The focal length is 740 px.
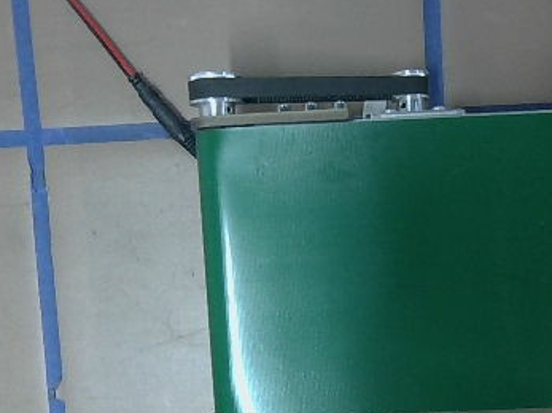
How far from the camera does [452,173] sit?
360 mm

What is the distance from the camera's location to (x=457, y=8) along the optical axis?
1.405 ft

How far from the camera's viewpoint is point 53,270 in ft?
1.499

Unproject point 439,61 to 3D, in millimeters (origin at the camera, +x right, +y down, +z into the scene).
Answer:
(95, -84, 429)

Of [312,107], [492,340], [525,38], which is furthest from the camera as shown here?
[525,38]

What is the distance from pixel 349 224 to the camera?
14.39 inches

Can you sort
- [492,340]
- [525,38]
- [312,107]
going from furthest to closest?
[525,38], [312,107], [492,340]

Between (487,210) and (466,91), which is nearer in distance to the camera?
(487,210)

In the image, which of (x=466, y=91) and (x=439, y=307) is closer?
(x=439, y=307)

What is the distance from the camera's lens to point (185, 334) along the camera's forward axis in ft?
1.473

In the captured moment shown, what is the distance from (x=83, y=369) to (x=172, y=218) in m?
0.108

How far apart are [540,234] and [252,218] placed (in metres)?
0.143

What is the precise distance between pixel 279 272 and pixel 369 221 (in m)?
0.052

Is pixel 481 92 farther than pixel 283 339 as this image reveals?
Yes

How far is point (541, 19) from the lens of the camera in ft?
1.388

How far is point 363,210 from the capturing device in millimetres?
365

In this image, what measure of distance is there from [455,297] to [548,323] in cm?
4.8

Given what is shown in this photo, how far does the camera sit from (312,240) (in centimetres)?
36.8

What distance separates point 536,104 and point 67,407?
336mm

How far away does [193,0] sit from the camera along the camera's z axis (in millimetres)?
445

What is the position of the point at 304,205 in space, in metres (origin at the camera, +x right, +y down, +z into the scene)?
(0.014, 0.000, 0.368)

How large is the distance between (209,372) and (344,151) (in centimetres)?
17.0

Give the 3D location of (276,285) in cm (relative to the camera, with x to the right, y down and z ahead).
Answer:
(0.0, 3.9, 37.0)
